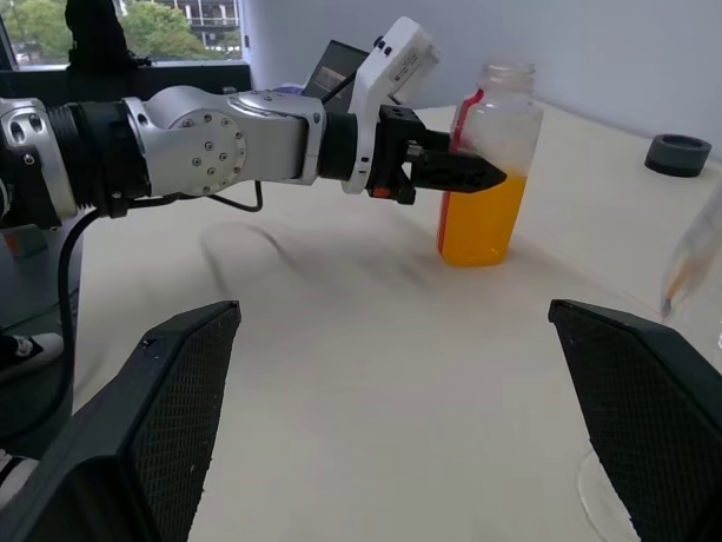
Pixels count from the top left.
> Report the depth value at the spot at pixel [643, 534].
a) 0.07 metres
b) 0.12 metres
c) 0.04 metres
a)
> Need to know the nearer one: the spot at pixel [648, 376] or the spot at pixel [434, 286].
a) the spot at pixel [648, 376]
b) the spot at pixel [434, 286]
a)
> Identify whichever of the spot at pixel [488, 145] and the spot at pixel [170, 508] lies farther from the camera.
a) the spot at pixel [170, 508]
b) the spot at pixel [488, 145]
b)
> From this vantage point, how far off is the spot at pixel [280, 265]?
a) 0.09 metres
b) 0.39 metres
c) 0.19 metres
b)
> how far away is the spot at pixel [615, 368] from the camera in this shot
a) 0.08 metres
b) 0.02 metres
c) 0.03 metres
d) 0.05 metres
a)
